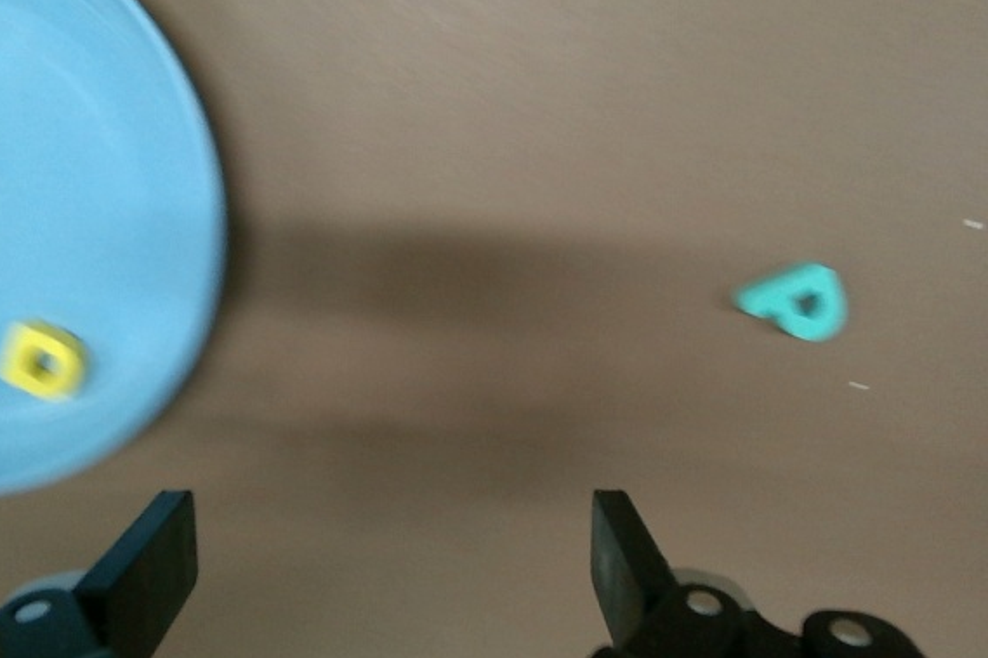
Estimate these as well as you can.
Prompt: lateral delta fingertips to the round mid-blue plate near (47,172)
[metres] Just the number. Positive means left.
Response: 0.122

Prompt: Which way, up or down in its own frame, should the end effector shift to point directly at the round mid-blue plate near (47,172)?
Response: up

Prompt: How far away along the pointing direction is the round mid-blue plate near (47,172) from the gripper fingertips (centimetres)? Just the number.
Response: 7.0

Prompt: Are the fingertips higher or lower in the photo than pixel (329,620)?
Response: higher

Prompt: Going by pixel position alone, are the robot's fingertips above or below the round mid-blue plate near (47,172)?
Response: below

